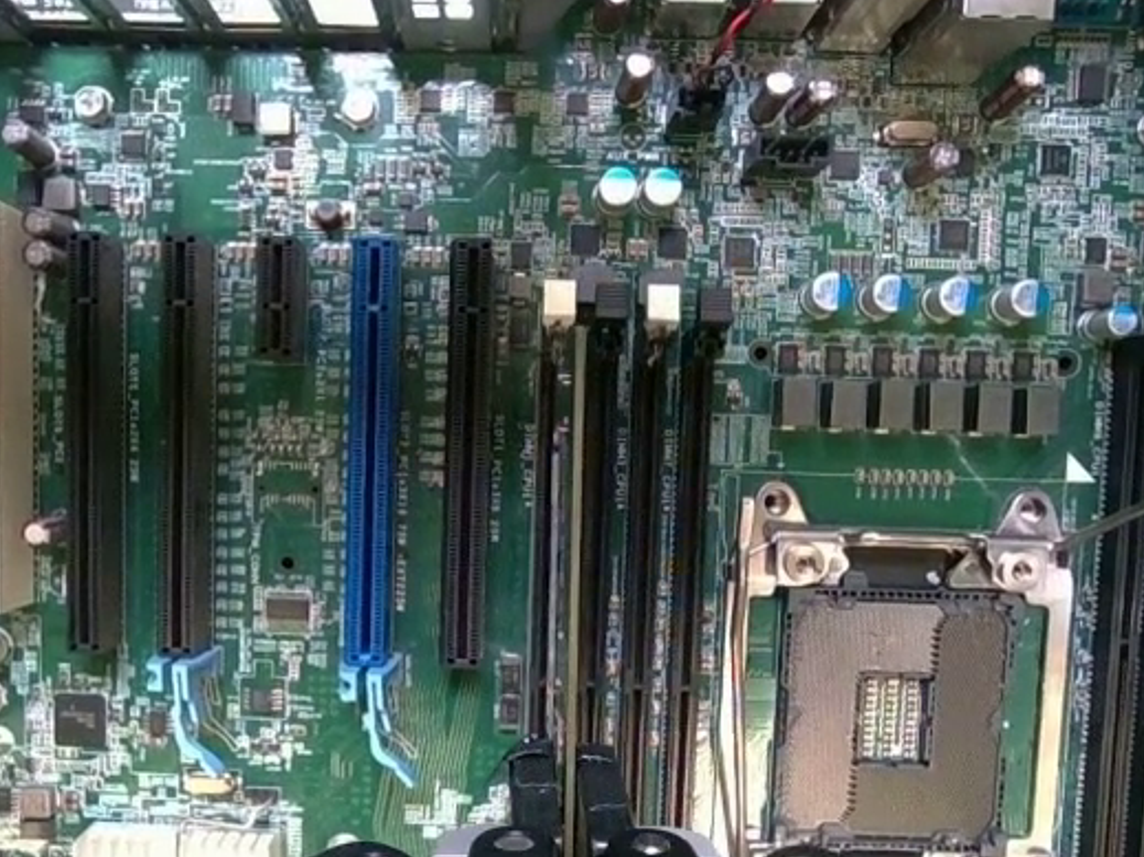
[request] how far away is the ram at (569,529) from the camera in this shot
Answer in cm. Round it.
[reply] Approximately 19 cm.
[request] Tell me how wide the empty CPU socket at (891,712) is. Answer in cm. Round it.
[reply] 5 cm or so.
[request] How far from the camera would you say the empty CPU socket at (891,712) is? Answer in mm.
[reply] I'd estimate 190 mm.
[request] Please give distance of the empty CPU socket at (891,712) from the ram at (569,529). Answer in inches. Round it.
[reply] Straight line: 3 in.
